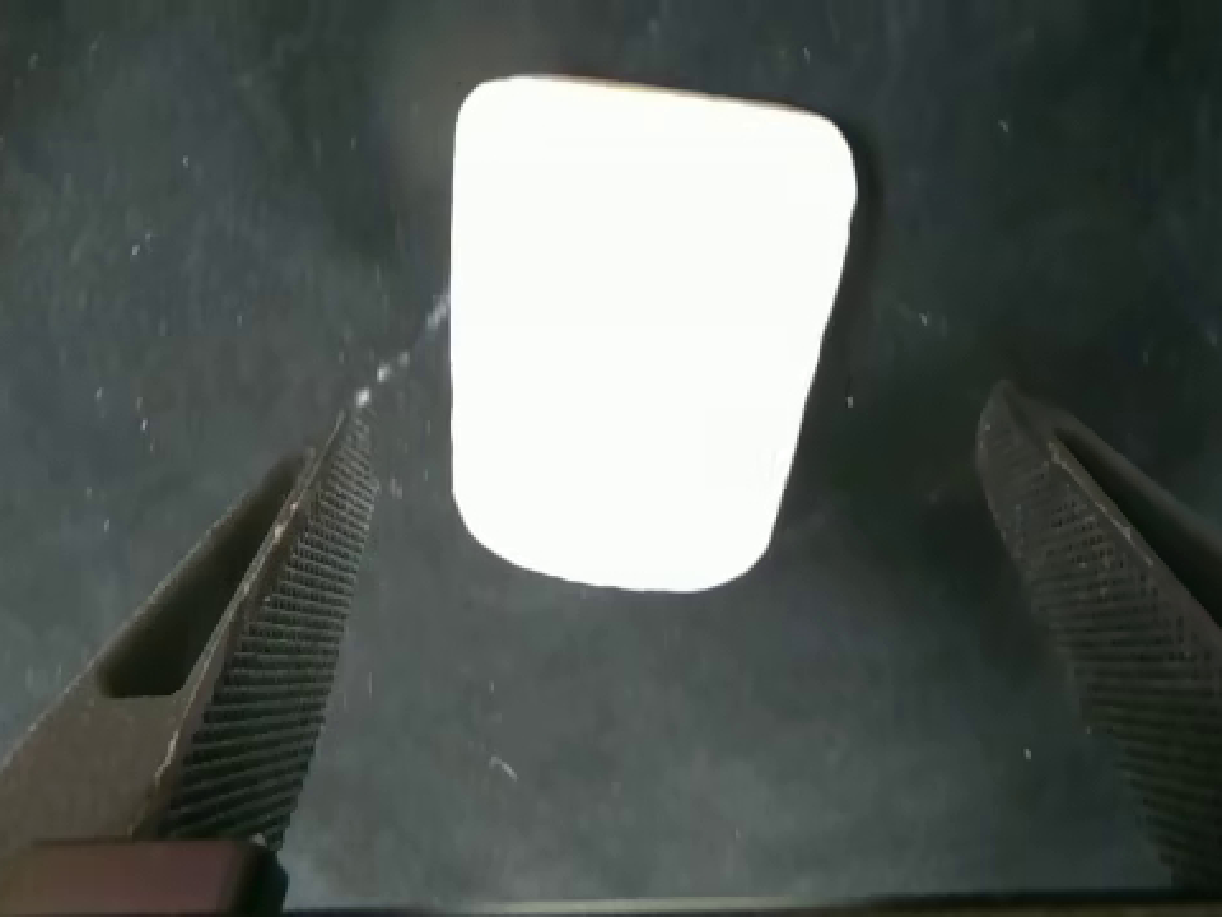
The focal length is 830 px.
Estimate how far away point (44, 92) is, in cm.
13.5
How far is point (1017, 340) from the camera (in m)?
0.148
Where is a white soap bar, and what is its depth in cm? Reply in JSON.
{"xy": [655, 202], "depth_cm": 11.8}
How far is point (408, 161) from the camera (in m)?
0.138
